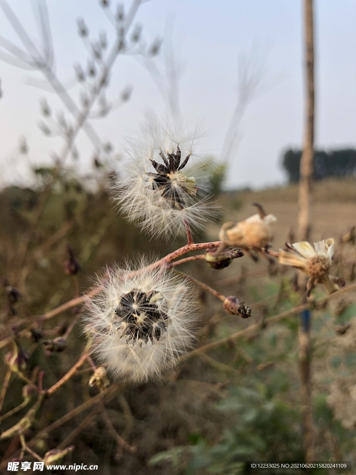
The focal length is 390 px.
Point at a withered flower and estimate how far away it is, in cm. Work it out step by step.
Position in the image: (312, 262)
Edge pixels: (287, 243), (341, 283)
Size in pixels = √((341 − 287)² + (283 − 243)²) = 67 px
Actual size ≈ 1.3 cm
Distance from the camera = focal length × actual size ÷ size in pixels = 390 × 1.3 ÷ 67 = 7.6 cm
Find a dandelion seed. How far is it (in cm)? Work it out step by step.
Position in the image: (141, 321)
Edge pixels: (129, 377), (154, 269)
Size in pixels = √((154 − 129)² + (377 − 269)²) = 111 px
Actual size ≈ 2.5 cm
Distance from the camera = focal length × actual size ÷ size in pixels = 390 × 2.5 ÷ 111 = 8.8 cm
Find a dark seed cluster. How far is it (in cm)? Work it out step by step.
Position in the image: (169, 178)
Edge pixels: (167, 154), (173, 207)
Size in pixels = √((173 − 167)² + (207 − 154)²) = 53 px
Actual size ≈ 1.2 cm
Distance from the camera = focal length × actual size ÷ size in pixels = 390 × 1.2 ÷ 53 = 8.8 cm
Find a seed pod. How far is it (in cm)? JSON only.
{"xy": [221, 257], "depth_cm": 7.4}
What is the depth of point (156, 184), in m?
0.087
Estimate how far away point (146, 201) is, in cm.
8.8
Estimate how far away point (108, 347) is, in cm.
8.7
